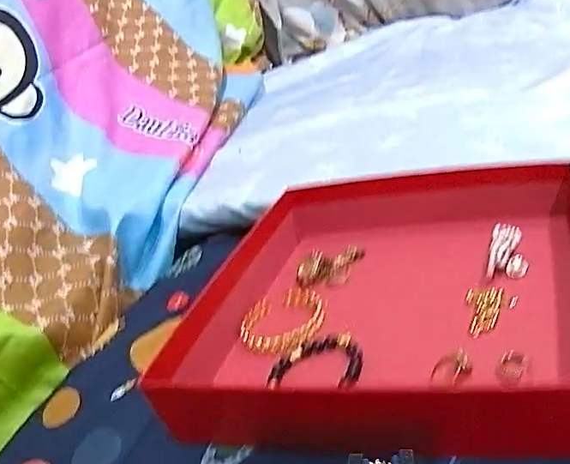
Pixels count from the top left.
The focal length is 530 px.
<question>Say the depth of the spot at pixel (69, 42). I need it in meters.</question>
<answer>0.652 meters</answer>
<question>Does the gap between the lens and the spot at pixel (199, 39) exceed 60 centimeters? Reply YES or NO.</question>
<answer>YES</answer>
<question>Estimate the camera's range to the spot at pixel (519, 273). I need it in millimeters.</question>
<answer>331 millimeters</answer>
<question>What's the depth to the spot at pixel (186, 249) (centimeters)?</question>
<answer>56.0 centimeters</answer>
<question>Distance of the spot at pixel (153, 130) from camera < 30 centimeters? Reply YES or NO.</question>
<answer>NO</answer>
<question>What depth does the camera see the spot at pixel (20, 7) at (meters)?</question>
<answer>0.576 meters</answer>
